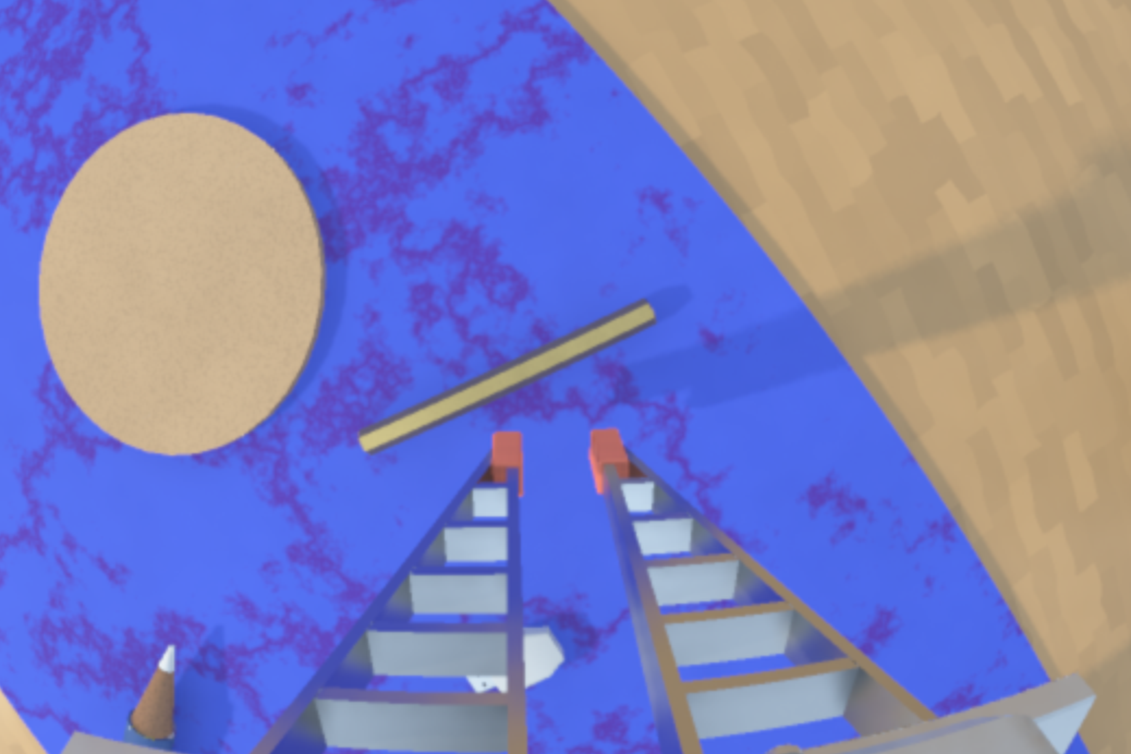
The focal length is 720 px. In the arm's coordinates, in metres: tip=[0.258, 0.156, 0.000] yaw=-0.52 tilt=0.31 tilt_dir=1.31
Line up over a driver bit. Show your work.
Driver bit: pixel (508, 378)
Where the gripper would land: (557, 436)
Error right in the image ~ -0.012 m
Error up in the image ~ 0.016 m
Image right, in the arm's axes = (cos(yaw), sin(yaw)) = (cos(-0.52), sin(-0.52)) = (0.868, -0.497)
Image up, in the arm's axes = (-sin(yaw), cos(yaw)) = (0.497, 0.868)
Move = error right * image right + error up * image up = -0.012 * (0.868, -0.497) + 0.016 * (0.497, 0.868) = (-0.002, 0.020) m
Target = tip + move = (0.258, 0.156) + (-0.002, 0.020) = (0.256, 0.176) m
Length of the move = sqrt((-0.002)**2 + 0.020**2) = 0.02010 m
Lined up before moving (within 0.02 m)? 0.02010 >= 0.02, so no
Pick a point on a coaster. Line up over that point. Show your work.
Coaster: pixel (181, 284)
Where the gripper would land: (557, 436)
Error right in the image ~ -0.105 m
Error up in the image ~ 0.042 m
Image right, in the arm's axes = (cos(yaw), sin(yaw)) = (cos(-0.52), sin(-0.52)) = (0.868, -0.497)
Image up, in the arm's axes = (-sin(yaw), cos(yaw)) = (0.497, 0.868)
Move = error right * image right + error up * image up = -0.105 * (0.868, -0.497) + 0.042 * (0.497, 0.868) = (-0.070, 0.089) m
Target = tip + move = (0.258, 0.156) + (-0.070, 0.089) = (0.188, 0.245) m
Length of the move = sqrt((-0.070)**2 + 0.089**2) = 0.113 m
Lined up before moving (within 0.02 m)? 0.113 >= 0.02, so no
